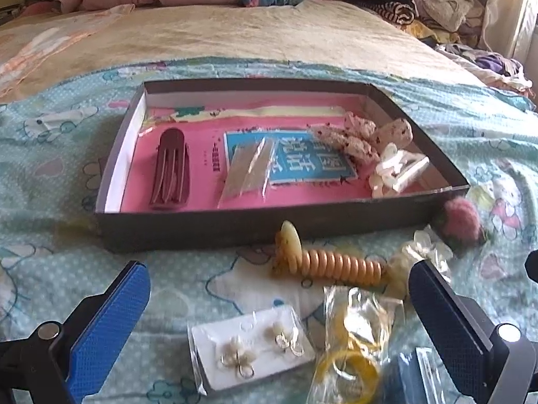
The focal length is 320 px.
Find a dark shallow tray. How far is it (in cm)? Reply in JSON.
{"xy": [256, 225], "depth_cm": 20.6}
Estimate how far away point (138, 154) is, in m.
0.291
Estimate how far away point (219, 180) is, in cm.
27.4
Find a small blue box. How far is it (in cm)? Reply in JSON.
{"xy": [408, 389], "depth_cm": 12.7}
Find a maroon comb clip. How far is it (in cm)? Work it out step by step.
Pixel: (169, 174)
Endpoints: (155, 167), (190, 172)
Span in pixels = sqrt((190 - 155)^2 + (172 - 167)^2) = 35 px
Actual span: about 3.1 cm
Distance = focal length * actual span / span in pixels = 320 * 3.1 / 35 = 28.3 cm
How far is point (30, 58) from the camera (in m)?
0.518
